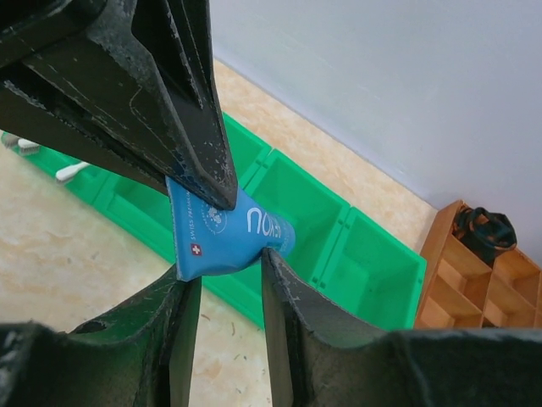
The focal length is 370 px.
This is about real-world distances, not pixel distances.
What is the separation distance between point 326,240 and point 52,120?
1.201 feet

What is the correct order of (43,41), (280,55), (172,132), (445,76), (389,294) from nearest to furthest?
1. (43,41)
2. (172,132)
3. (389,294)
4. (445,76)
5. (280,55)

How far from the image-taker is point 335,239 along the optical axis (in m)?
0.430

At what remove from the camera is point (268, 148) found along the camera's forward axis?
0.450 metres

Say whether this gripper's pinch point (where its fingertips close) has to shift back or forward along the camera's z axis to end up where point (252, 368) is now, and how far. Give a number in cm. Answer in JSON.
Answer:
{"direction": "forward", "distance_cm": 24.9}

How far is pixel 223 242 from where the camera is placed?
127mm

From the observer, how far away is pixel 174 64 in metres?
0.099

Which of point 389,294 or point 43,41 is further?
point 389,294

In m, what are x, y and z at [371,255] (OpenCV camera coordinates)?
(0.133, 0.070, 0.501)

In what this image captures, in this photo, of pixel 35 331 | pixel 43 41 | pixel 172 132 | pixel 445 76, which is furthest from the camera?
pixel 445 76

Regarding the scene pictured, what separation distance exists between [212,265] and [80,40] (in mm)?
78

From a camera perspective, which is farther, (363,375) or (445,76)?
(445,76)

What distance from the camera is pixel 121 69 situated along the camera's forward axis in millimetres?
69

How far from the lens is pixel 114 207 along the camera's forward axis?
37.4 centimetres

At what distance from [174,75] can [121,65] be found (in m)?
0.035

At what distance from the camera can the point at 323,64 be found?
57.8cm

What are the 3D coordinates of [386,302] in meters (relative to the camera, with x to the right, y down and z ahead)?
(0.145, 0.125, 0.474)

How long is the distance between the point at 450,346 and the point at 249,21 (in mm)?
619

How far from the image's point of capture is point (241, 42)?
23.79 inches

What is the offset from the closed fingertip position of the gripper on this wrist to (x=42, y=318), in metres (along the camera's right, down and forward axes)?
(-0.202, 0.089, 0.182)

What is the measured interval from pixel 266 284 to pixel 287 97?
555mm

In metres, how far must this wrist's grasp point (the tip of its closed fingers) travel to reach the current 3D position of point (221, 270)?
0.022

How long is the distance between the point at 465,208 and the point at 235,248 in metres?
0.586

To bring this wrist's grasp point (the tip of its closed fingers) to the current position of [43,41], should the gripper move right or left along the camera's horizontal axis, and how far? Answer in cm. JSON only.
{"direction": "left", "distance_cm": 2.4}

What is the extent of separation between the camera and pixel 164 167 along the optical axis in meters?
0.103

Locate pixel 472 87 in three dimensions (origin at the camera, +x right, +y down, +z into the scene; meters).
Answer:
(0.275, -0.158, 0.521)

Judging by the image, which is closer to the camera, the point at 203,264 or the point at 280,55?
the point at 203,264
